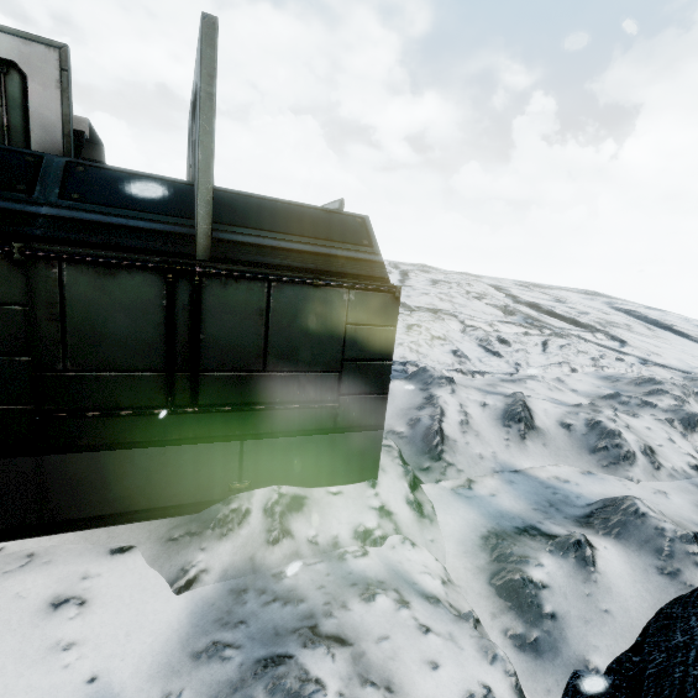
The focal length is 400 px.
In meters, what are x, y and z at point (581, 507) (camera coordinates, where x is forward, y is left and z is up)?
(5.51, -3.37, -2.29)

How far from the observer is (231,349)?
419 centimetres

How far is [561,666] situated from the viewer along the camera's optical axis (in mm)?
3444

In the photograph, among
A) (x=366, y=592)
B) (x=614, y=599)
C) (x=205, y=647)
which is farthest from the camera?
(x=614, y=599)

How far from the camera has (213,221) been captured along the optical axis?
14.9ft

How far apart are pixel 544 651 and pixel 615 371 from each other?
45.6 ft

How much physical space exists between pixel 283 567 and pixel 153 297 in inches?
117

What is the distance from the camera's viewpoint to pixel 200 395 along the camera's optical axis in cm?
416

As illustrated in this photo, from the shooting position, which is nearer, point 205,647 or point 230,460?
point 205,647

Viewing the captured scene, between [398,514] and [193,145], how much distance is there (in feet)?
17.8

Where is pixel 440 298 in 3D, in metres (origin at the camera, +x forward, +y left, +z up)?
(22.22, -5.19, 2.84)

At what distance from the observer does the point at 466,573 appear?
14.4ft

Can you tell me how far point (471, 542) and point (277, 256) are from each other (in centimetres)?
418

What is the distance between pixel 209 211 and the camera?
163 inches

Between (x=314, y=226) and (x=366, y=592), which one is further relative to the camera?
(x=314, y=226)

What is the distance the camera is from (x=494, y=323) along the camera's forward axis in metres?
18.5

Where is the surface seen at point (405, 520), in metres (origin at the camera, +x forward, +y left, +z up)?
(4.86, -0.72, -2.16)

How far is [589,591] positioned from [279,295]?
4518 millimetres

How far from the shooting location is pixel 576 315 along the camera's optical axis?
2447 centimetres

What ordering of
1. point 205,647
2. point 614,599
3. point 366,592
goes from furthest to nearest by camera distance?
point 614,599 → point 366,592 → point 205,647

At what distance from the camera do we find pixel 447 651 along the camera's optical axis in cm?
295

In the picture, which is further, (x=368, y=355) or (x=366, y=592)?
(x=368, y=355)

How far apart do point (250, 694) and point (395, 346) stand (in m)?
10.5
